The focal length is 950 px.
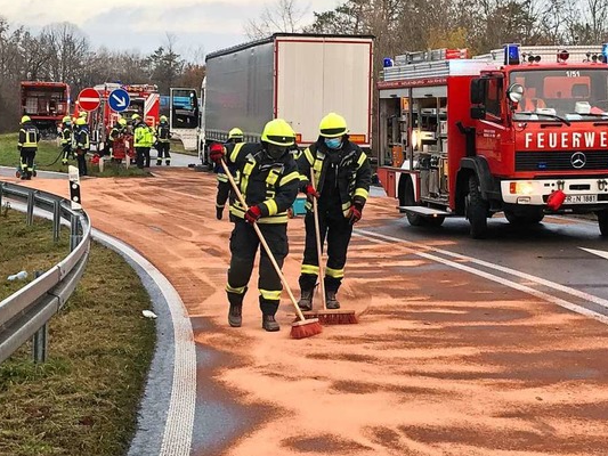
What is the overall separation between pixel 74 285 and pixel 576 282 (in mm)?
5663

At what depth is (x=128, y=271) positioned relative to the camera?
36.9 ft

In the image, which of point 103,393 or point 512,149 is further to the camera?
point 512,149

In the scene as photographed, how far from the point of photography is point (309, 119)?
2118cm

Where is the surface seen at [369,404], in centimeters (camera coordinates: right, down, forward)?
(40, 109, 593)

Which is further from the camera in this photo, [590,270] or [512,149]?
[512,149]

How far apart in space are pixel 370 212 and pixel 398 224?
2247 mm

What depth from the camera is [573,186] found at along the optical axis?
13.7m

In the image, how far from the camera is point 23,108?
54.0 meters

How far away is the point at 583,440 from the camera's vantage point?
17.0ft

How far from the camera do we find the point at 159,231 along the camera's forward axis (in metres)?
15.6

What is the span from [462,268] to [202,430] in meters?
6.70

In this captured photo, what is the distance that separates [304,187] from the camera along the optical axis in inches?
341

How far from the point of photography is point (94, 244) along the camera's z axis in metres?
13.8

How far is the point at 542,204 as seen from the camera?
44.8 feet

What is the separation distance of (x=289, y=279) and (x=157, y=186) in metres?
15.2

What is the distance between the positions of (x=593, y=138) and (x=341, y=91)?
8.50 m

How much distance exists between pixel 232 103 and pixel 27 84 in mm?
31309

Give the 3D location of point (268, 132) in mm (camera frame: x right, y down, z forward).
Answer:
(-302, -813, 8135)

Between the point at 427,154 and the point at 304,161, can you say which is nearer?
the point at 304,161

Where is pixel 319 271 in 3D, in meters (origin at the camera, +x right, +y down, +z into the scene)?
(0.15, 0.42, 9.13)

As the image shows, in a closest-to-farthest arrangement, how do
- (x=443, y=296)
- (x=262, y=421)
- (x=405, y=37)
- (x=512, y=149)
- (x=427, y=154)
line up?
(x=262, y=421) < (x=443, y=296) < (x=512, y=149) < (x=427, y=154) < (x=405, y=37)

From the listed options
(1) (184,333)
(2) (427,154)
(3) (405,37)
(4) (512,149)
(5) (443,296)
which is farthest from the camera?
(3) (405,37)
